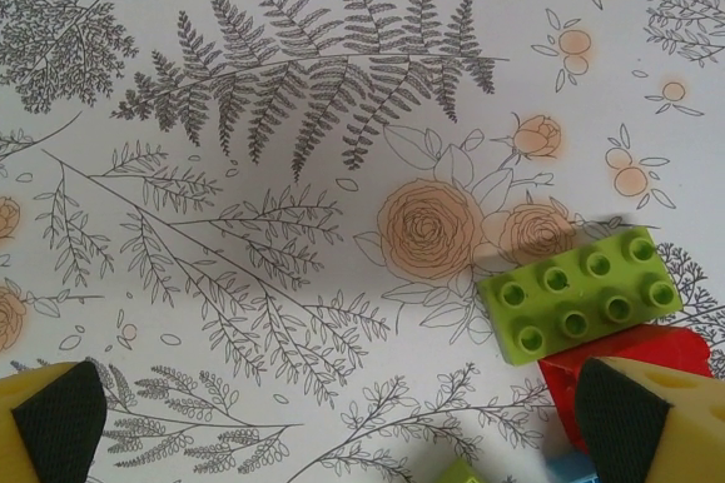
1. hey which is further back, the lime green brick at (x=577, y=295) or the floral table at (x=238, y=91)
Probably the floral table.
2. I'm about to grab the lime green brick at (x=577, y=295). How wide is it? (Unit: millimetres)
Just about 31 millimetres.
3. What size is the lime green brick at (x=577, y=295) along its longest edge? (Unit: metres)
Roughly 0.07 metres at its longest.
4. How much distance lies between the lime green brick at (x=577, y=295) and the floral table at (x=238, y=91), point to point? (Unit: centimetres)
Just about 15 centimetres.
